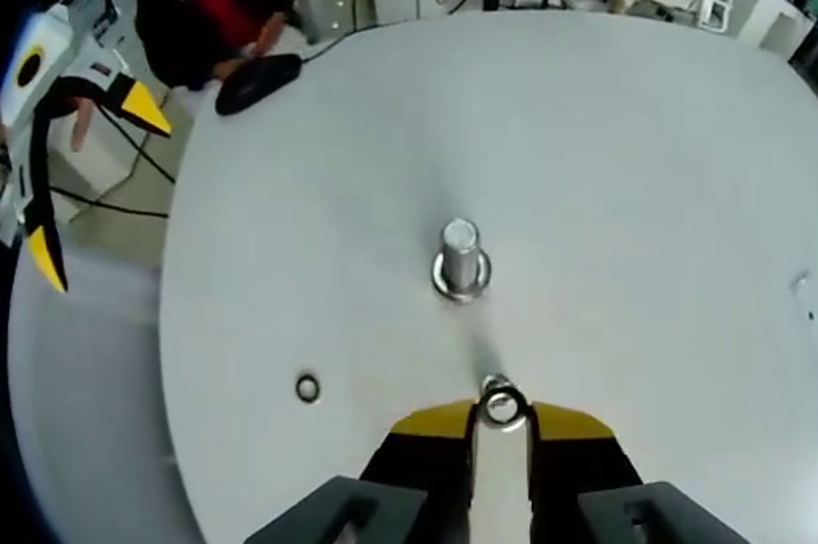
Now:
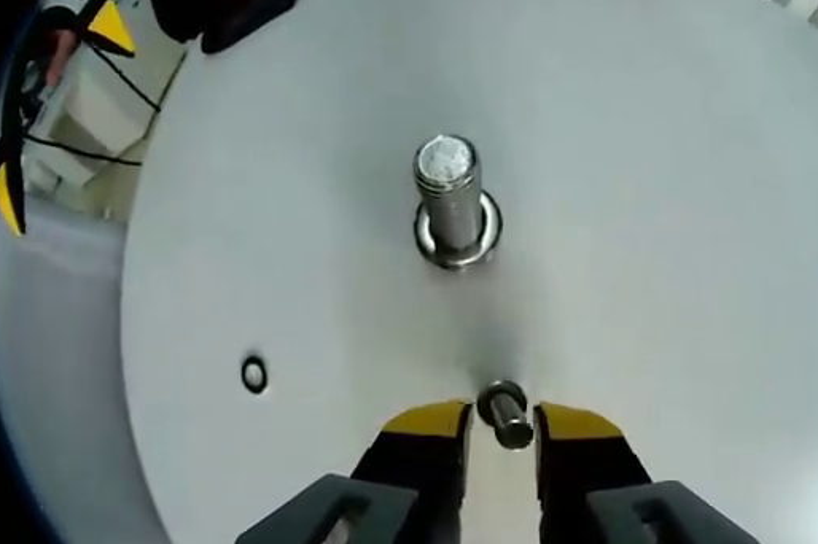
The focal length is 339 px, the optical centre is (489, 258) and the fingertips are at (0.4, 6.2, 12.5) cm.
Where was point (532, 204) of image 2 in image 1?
[514, 240]
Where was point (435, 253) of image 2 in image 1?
[446, 290]
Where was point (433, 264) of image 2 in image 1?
[444, 297]
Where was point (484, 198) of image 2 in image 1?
[479, 250]
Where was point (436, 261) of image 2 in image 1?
[447, 295]
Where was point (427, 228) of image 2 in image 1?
[439, 270]
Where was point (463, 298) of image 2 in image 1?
[469, 322]
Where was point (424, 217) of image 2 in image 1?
[438, 265]
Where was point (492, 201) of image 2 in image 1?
[485, 251]
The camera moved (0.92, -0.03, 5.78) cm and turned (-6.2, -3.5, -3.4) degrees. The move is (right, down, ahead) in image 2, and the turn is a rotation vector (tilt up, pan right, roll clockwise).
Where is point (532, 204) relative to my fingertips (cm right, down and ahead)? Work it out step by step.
Same point in image 1: (514, 240)
Lens distortion: too large to triangulate
Depth ≈ 15.7 cm
Right of the camera = (x − centre x) × depth ÷ focal length = (532 − 489) × 15.7 ÷ 339 = 2.0 cm
Down from the camera = (y − centre y) × depth ÷ focal length = (204 − 258) × 15.7 ÷ 339 = -2.5 cm
From the fingertips = (right, down, depth) − fingertips = (2.0, -2.5, 15.7) − (0.4, 6.2, 12.5) = (1.6, -8.7, 3.2) cm
Between the fingers? no
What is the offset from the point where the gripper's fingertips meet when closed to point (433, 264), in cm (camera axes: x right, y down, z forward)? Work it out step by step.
Same point in image 1: (444, 297)
Lens distortion: small
Without the rotation = (444, 297) rotated by (6.2, 3.5, 3.4) degrees = (464, 258)
Parallax in x = 464 − 433 = 31 px
Pixels from centre = 464 − 489 = -25 px
Depth = (focal length × move right − pixels from centre × move ahead) ÷ parallax = (339 × 0.92 − (-25) × 5.78) ÷ 31 = (311.88 − (-144.5)) ÷ 31 = 456.38 ÷ 31 = 14.7 cm
Right of the camera = (x − centre x) × depth ÷ focal length = (433 − 489) × 14.7 ÷ 339 = -2.4 cm
Down from the camera = (y − centre y) × depth ÷ focal length = (264 − 258) × 14.7 ÷ 339 = 0.3 cm
From the fingertips = (right, down, depth) − fingertips = (-2.4, 0.3, 14.7) − (0.4, 6.2, 12.5) = (-2.8, -5.9, 2.2) cm
Between the fingers? no
